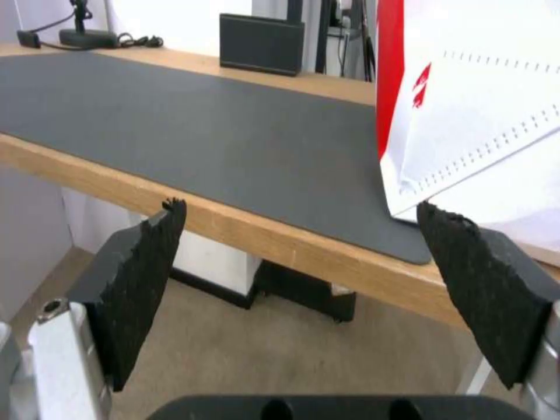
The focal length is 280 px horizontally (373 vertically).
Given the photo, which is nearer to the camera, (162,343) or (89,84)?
(89,84)

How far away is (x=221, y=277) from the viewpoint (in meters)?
1.344

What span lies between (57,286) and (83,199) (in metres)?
0.322

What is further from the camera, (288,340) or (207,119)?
(288,340)

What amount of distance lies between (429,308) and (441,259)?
110mm

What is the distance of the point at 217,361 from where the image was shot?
1135 mm

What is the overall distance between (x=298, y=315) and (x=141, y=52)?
39.73 inches

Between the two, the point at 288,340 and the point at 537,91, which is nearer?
the point at 537,91

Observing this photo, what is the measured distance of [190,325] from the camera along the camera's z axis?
124.4 centimetres

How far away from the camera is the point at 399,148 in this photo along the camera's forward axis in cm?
22.6

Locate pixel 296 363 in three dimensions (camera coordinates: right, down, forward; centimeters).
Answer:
(6.6, 47.0, 115.8)

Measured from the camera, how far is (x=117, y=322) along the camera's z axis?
8.1 cm

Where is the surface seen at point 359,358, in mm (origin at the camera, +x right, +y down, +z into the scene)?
(332, 469, 1195)

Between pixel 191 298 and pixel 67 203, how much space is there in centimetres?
73.7

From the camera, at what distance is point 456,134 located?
205 millimetres

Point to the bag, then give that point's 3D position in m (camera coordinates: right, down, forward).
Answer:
(485, 98), at (0.141, -0.058, 0.193)

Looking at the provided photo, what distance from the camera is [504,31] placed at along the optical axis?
0.597ft

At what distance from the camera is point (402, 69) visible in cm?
21.3
